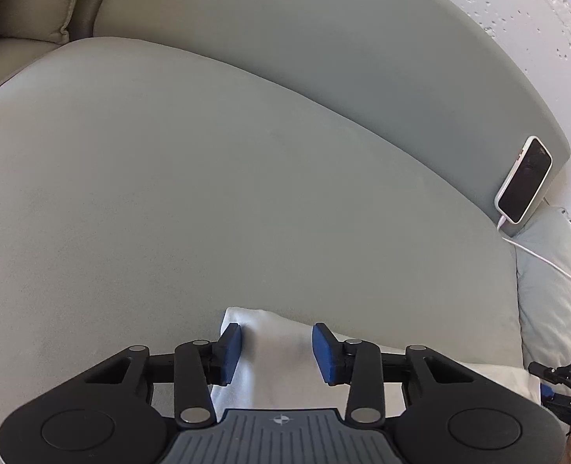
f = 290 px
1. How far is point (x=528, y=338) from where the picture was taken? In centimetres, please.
About 33.1 cm.
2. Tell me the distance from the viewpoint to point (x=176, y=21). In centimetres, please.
About 31.8 cm.
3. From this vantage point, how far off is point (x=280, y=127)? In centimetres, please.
About 29.2 cm.
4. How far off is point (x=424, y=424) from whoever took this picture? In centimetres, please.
About 5.0 cm.
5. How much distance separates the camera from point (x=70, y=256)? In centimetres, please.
About 14.4 cm.
